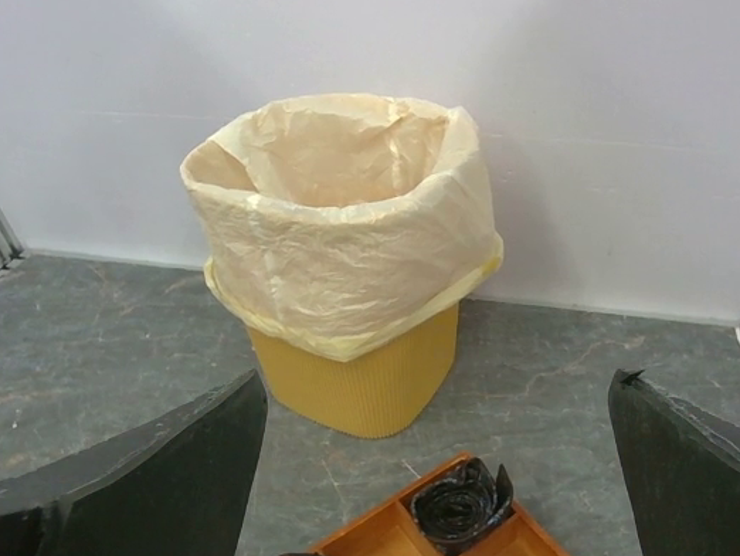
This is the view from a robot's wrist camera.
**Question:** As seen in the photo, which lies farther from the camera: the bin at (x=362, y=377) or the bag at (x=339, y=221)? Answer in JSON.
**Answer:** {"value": "bin"}

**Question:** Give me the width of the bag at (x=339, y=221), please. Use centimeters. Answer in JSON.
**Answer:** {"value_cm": 27.1}

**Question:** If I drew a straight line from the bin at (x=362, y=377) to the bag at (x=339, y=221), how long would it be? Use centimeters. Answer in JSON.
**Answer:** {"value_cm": 19.6}

